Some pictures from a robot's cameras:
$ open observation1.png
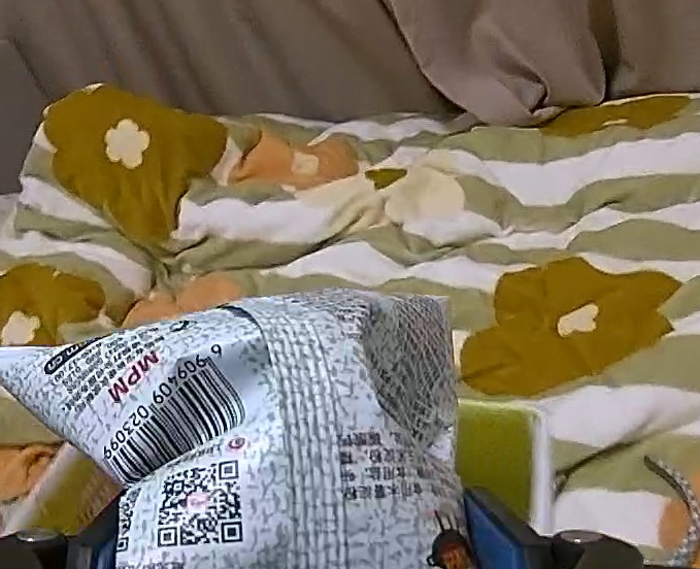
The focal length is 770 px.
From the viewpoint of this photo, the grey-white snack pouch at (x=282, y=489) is 4.3 inches away.
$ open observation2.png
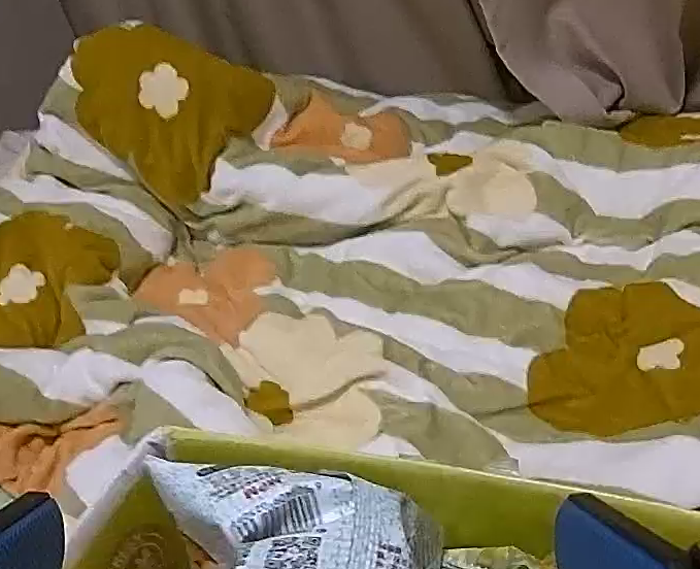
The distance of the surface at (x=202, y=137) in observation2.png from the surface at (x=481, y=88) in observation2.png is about 21.1 inches.
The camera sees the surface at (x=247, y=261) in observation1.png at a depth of 44.3 inches.
